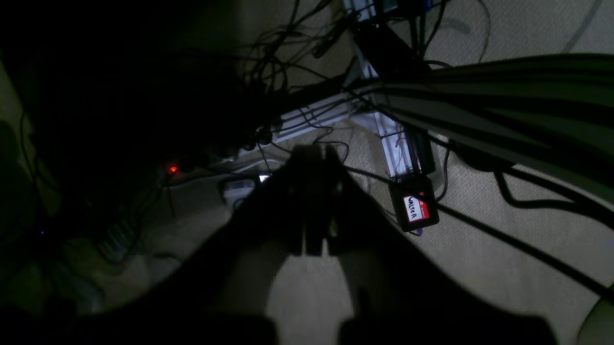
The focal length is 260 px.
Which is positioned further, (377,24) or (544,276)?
(544,276)

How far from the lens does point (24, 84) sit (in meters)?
0.680

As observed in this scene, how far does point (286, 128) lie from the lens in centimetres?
62.0

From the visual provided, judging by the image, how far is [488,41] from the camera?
0.621m

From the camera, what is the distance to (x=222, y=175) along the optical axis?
71.5cm

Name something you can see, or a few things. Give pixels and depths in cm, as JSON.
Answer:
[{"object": "white label", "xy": [415, 209], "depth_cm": 66.2}]

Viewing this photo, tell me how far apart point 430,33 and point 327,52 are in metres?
0.253

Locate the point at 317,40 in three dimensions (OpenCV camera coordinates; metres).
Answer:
(0.013, -0.317, 0.614)

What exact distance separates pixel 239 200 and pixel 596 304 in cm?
118.9

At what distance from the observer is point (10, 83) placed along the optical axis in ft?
2.232

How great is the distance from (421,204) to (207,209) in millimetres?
586

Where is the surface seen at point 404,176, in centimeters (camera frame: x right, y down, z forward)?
(23.3, 0.3, 66.1)

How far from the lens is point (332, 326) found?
915mm

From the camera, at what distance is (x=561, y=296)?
2.705 feet

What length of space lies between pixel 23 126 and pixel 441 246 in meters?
1.259

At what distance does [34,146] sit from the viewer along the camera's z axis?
0.738 metres

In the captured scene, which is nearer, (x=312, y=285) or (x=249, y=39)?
(x=249, y=39)
